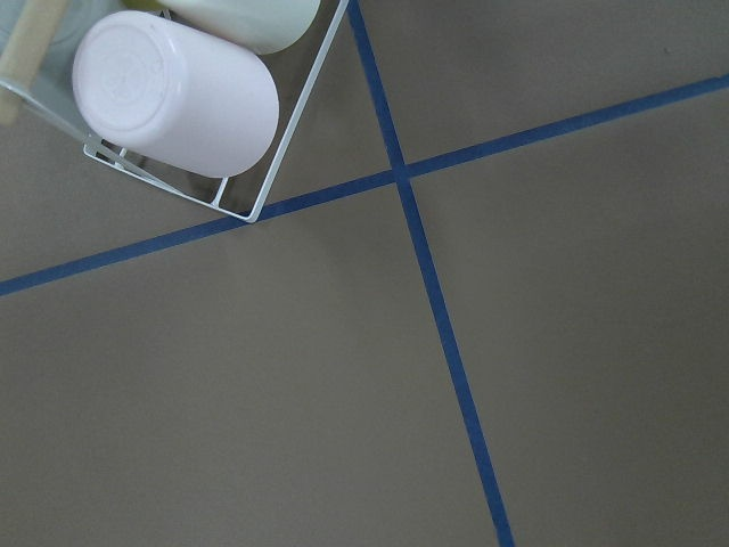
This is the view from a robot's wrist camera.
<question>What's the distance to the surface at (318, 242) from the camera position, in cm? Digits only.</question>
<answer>38.1</answer>
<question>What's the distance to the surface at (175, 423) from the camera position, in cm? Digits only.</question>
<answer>37.7</answer>
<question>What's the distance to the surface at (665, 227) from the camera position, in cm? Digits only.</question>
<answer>36.9</answer>
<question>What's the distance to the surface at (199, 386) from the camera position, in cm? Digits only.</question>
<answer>37.8</answer>
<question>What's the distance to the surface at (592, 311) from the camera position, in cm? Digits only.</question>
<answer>36.8</answer>
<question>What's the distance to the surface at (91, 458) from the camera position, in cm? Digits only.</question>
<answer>37.9</answer>
